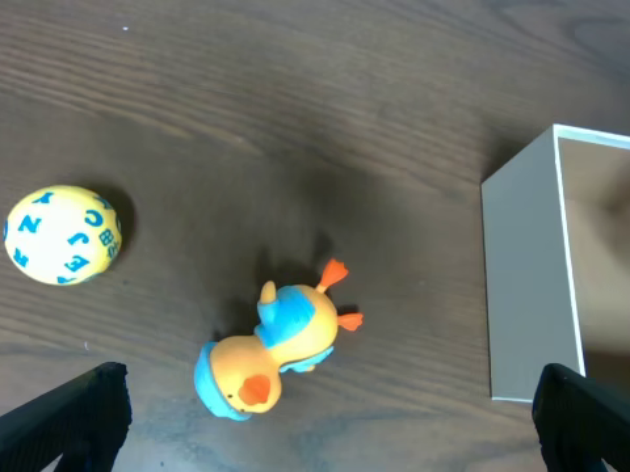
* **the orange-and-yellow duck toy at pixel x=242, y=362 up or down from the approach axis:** down
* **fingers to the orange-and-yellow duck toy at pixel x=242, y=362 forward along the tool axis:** 13 centimetres
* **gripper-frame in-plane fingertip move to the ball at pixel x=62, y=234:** left 16 centimetres, down 4 centimetres
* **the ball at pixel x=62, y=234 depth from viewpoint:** 25 centimetres
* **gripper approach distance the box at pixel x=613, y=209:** 30 centimetres
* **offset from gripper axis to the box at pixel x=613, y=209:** right 27 centimetres, down 8 centimetres
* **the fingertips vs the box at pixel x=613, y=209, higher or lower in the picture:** lower
